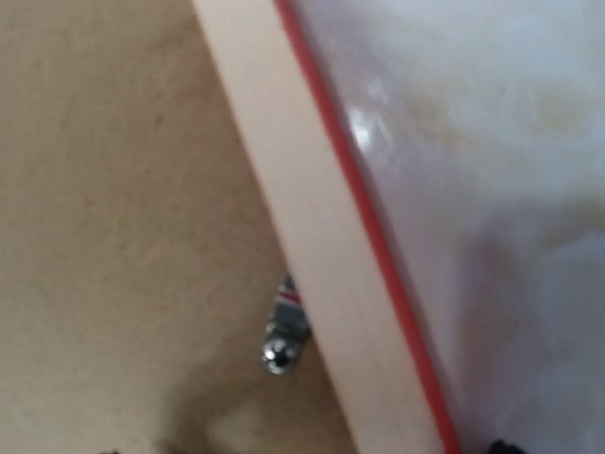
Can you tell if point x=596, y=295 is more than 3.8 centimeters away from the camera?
yes

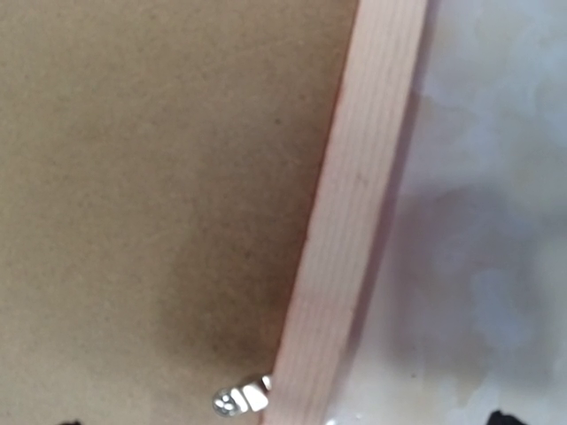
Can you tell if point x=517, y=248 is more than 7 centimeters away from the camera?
yes

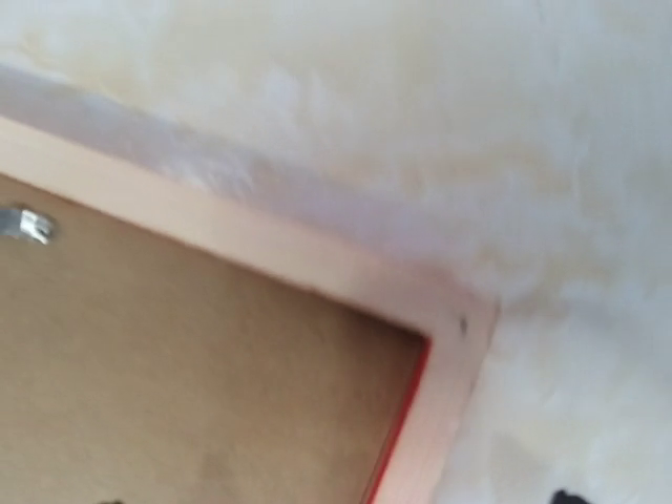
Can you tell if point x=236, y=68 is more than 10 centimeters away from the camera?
yes

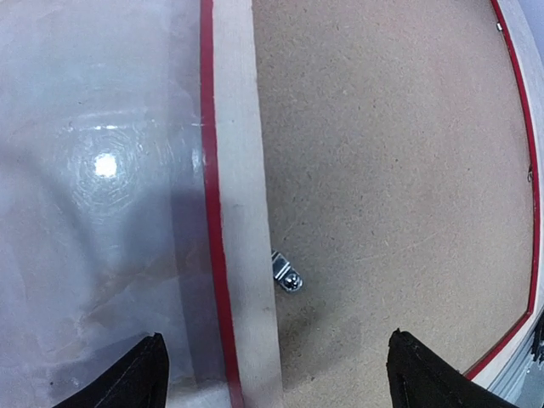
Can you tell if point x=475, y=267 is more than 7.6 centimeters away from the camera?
yes

